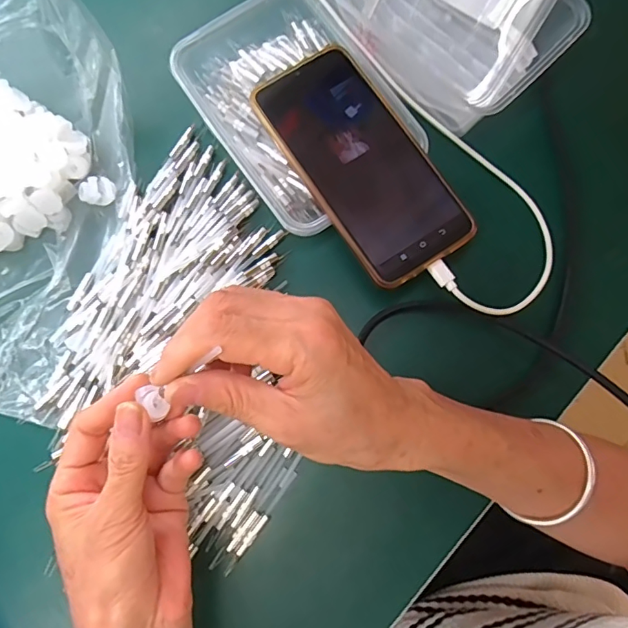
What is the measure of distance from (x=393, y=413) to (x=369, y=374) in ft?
0.075

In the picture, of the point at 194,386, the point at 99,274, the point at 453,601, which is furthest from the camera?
the point at 453,601

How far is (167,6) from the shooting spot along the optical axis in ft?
1.345

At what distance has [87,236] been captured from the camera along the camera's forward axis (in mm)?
352

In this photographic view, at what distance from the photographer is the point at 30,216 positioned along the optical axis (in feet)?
1.120

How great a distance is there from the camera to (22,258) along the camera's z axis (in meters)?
0.353

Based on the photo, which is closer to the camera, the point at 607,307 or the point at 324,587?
the point at 324,587

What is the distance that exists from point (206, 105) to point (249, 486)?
26.2 centimetres

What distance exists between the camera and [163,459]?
28.1cm

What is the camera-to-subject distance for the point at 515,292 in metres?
0.340

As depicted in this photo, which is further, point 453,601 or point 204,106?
point 453,601

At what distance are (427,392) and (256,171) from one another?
0.616 feet

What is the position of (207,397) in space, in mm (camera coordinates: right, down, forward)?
(-48, 38, 222)

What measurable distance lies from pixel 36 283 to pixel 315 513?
0.252 metres

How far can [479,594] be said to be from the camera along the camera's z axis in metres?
0.401

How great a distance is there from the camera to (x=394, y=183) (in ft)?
1.052

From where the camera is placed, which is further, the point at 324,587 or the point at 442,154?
the point at 442,154

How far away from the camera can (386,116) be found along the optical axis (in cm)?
33.0

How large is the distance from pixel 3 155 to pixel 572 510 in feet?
1.420

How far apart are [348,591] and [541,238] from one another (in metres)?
0.276

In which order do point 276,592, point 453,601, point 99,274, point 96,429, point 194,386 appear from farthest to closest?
1. point 453,601
2. point 99,274
3. point 276,592
4. point 96,429
5. point 194,386

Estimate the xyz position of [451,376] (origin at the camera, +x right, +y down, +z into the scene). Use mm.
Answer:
(100, 46, 357)

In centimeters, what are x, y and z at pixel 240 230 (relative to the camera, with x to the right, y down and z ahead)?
(-5.2, -5.9, 34.9)
